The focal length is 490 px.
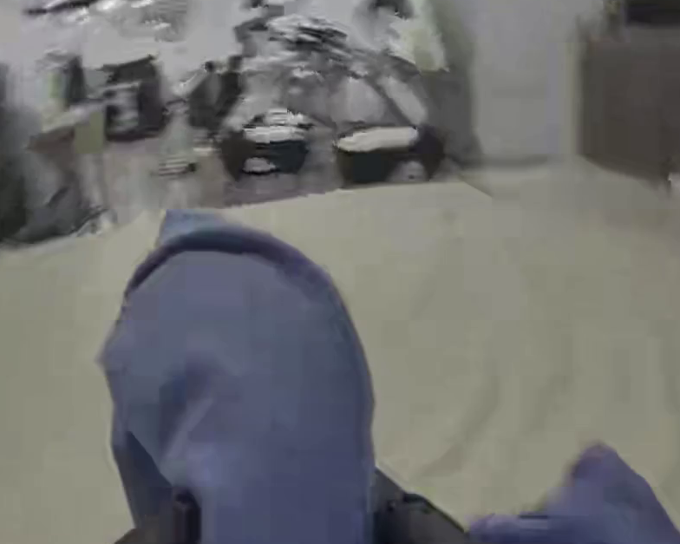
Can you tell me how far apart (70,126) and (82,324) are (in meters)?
1.005

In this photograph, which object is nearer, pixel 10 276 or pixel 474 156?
pixel 10 276

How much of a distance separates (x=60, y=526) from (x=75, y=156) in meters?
1.453

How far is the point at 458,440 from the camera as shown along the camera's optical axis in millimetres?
340

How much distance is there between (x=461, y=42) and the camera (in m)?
3.100

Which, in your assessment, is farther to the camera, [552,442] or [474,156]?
[474,156]

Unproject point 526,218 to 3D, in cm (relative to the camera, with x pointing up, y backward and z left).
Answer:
(9.0, -80.6, -32.0)

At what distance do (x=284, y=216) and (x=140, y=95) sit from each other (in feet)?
21.875

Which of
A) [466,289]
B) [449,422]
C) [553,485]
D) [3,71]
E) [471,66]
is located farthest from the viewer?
[471,66]

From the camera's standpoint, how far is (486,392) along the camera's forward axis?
1.275 feet

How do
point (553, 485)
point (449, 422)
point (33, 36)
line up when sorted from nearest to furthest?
point (553, 485) → point (449, 422) → point (33, 36)

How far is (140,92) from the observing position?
6.447m

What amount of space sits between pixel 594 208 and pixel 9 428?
92.8 cm

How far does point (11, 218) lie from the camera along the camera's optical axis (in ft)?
3.847

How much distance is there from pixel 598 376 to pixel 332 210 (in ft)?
2.049

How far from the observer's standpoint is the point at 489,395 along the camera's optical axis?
38.6 centimetres

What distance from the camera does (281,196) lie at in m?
3.207

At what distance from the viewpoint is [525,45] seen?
117.10 inches

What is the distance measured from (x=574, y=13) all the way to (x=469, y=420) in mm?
3544

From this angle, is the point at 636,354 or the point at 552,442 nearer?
the point at 552,442

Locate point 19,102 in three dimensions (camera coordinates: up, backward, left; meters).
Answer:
(0.422, -1.005, 0.787)

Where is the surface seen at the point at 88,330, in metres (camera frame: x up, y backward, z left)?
(-0.072, -0.539, 0.300)

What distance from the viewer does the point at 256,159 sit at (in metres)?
3.708
